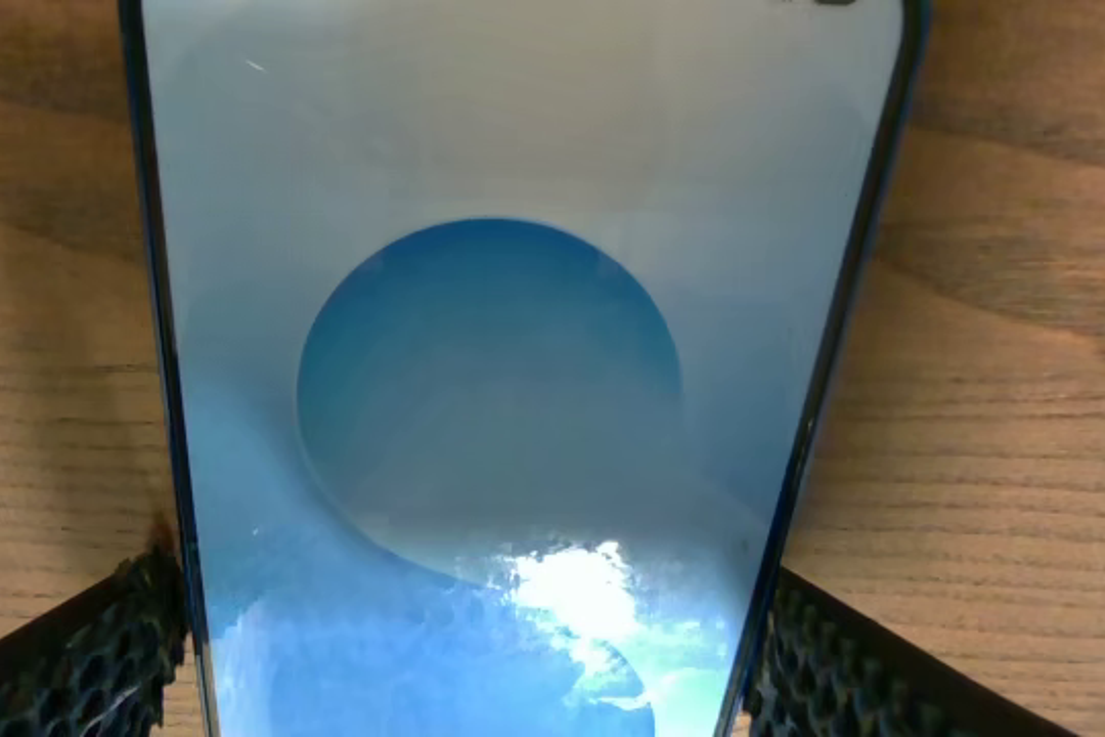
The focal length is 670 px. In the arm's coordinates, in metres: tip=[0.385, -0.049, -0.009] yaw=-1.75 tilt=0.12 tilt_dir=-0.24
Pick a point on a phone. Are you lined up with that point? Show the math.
Phone: pixel (510, 205)
Spot straight below the gripper: (453, 604)
Gap right in the picture: about 0.005 m
Gap up in the picture: about 0.057 m
Picture right, in the arm's axes = (cos(yaw), sin(yaw)) = (cos(-1.75), sin(-1.75)) = (-0.178, -0.984)
Picture up, in the arm's axes = (-sin(yaw), cos(yaw)) = (0.984, -0.178)
Move = gap right * picture right + gap up * picture up = 0.005 * (-0.178, -0.984) + 0.057 * (0.984, -0.178) = (0.055, -0.015) m
Target = tip + move = (0.385, -0.049) + (0.055, -0.015) = (0.440, -0.064) m
Distance to move = sqrt(0.055^2 + (-0.015)^2) = 0.057 m
Lined up (within 0.02 m)? 0.057 >= 0.02, so no
